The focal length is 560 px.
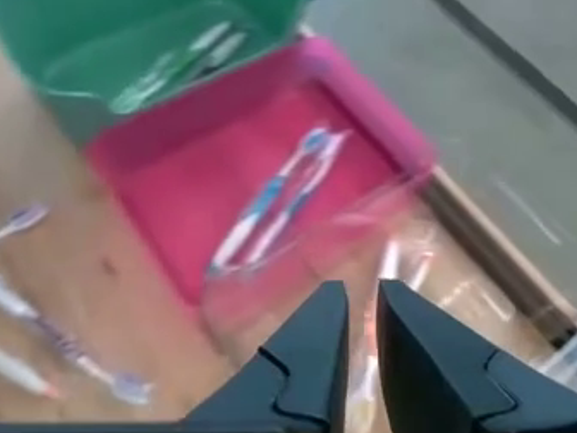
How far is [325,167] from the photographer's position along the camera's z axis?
532 mm

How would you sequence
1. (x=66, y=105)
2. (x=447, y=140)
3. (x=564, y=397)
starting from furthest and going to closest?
(x=447, y=140) > (x=66, y=105) > (x=564, y=397)

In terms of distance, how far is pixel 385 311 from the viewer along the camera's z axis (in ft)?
0.320

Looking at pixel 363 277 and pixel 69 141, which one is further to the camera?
pixel 69 141

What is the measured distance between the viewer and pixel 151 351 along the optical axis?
1.502ft

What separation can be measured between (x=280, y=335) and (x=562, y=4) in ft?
7.430

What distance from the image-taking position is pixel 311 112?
58.0cm

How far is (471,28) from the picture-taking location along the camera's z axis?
188.1cm

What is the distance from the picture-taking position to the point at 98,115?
47.0cm

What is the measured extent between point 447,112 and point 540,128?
291 mm

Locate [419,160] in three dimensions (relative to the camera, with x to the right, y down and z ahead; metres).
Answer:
(0.117, -0.050, 0.493)

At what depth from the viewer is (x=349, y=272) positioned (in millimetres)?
494

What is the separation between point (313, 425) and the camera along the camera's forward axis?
0.058 m

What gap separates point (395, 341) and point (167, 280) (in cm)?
41.6

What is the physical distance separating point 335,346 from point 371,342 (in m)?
0.380

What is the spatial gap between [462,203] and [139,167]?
302mm

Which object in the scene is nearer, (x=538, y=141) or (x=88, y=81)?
(x=88, y=81)

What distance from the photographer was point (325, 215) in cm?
52.0

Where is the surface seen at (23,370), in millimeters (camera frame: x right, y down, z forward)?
(-202, 117, 439)

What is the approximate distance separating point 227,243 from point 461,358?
428 millimetres

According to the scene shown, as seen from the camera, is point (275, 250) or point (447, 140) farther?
point (447, 140)

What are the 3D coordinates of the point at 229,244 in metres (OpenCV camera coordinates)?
(-0.051, 0.024, 0.493)

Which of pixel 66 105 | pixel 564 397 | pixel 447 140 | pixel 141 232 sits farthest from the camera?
pixel 447 140
